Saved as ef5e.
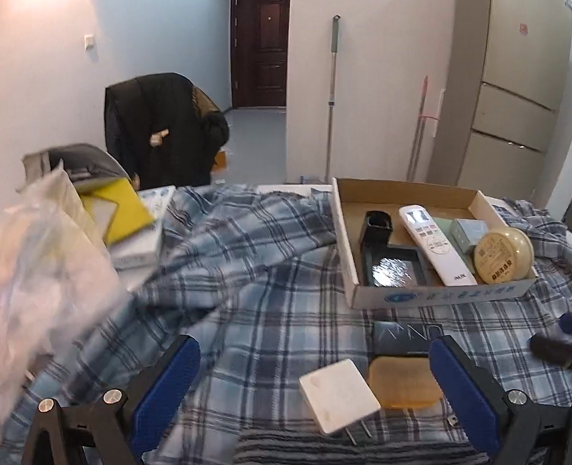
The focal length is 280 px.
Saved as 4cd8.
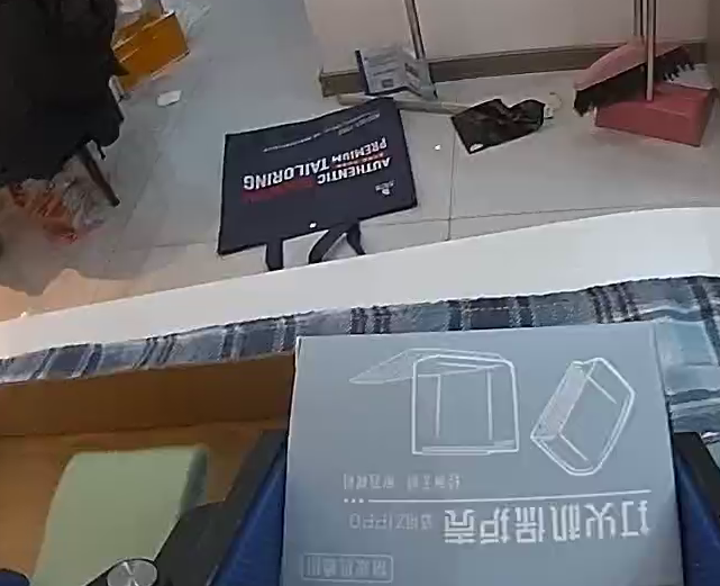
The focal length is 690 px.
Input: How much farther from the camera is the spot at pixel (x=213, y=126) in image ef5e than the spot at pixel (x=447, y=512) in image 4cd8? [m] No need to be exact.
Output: 1.20
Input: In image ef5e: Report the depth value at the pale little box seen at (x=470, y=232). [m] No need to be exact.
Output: 0.30
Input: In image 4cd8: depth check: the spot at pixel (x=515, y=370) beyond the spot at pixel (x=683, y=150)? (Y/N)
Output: N
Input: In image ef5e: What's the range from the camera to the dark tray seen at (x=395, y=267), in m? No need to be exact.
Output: 0.29
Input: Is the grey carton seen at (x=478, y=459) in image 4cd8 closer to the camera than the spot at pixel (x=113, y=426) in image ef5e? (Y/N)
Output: N
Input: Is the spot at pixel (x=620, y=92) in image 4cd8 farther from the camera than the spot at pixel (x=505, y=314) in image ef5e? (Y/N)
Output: Y
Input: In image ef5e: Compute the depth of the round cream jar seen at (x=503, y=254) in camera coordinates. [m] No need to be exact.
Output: 0.24
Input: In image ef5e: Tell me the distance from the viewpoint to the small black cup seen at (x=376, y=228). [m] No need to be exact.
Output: 0.29
